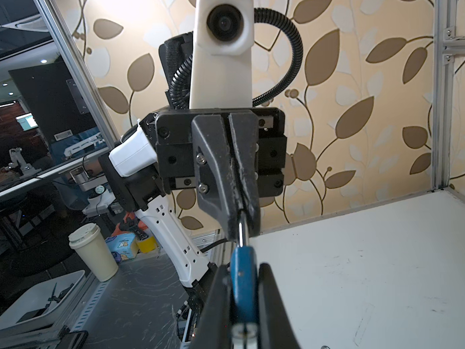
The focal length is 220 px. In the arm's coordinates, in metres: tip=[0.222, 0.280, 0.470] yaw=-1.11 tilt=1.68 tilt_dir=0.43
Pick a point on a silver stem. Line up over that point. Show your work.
Silver stem: at (240, 231)
Going straight down, the gripper lands at: (243, 277)
Error right in the picture ≈ 0.002 m
Error up in the picture ≈ 0.010 m
Picture right, in the arm's axes = (cos(yaw), sin(yaw)) = (cos(-1.11), sin(-1.11)) = (0.445, -0.896)
Picture up, in the arm's axes = (-sin(yaw), cos(yaw)) = (0.896, 0.445)
Move = error right × picture right + error up × picture up = 0.002 × (0.445, -0.896) + 0.010 × (0.896, 0.445) = (0.010, 0.003) m
Target = tip + move = (0.222, 0.280) + (0.010, 0.003) = (0.232, 0.283) m
Distance to move = √(0.010² + 0.003²) = 0.010 m
Lined up to begin with (within 0.02 m)? 0.010 < 0.02, so yes
